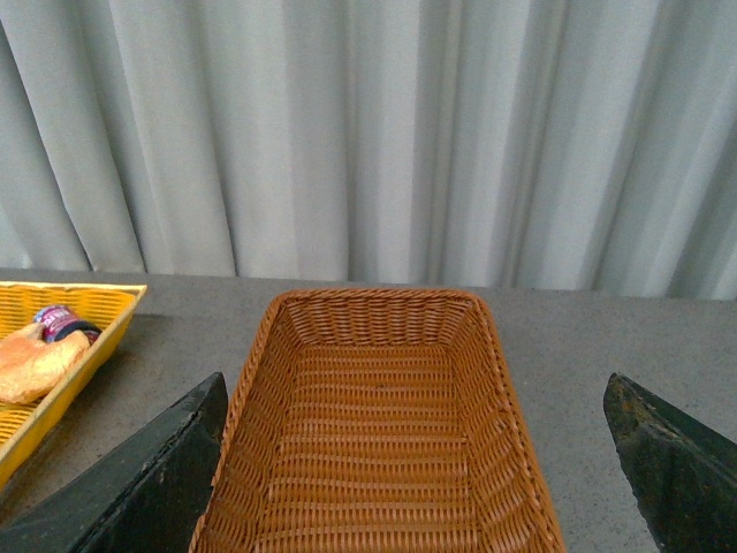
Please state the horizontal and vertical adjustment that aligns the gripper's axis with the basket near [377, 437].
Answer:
The offset is 0 centimeters to the left and 26 centimeters down.
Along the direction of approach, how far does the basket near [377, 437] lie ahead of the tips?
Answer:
Around 22 centimeters forward.
